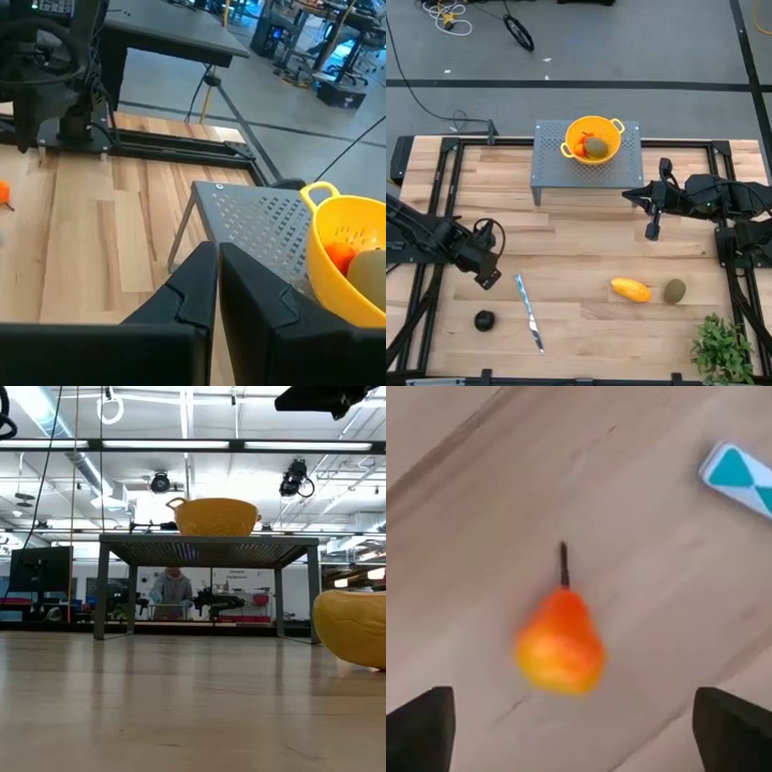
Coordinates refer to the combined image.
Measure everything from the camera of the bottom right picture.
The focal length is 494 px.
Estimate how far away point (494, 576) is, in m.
0.168
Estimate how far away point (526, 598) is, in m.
0.172
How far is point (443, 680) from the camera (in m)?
0.175
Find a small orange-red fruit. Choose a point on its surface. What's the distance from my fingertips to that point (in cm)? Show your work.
Where the fingertips would meet: at (578, 713), depth: about 11.0 cm
Small orange-red fruit: at (559, 648), depth: about 14.8 cm
Ahead = object depth - fingertip depth = 14.8 - 11.0 = 3.8 cm
Right of the fingertips: about -0.2 cm
Down from the fingertips: about -1.3 cm
Straight-line distance = sqrt(ahead^2 + right^2 + down^2) = sqrt(3.8^2 + (-0.2)^2 + (-1.3)^2) = 4.0 cm
